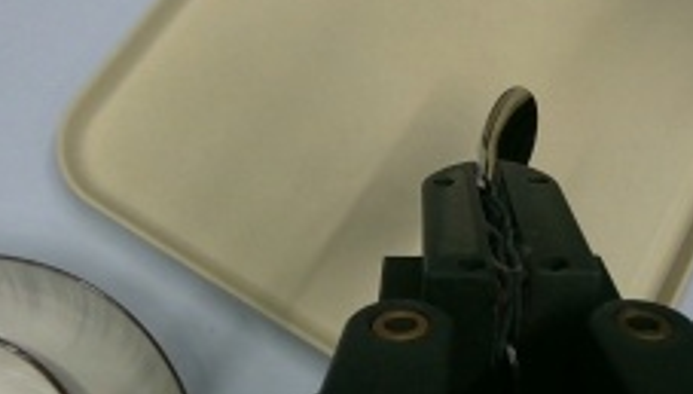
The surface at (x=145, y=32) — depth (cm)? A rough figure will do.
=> 31
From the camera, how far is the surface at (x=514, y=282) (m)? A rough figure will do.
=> 0.08
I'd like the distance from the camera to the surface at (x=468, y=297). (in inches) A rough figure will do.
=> 3
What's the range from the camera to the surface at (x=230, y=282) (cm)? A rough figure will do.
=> 29
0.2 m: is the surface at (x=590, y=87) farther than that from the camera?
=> yes
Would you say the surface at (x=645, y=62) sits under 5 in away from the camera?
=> no
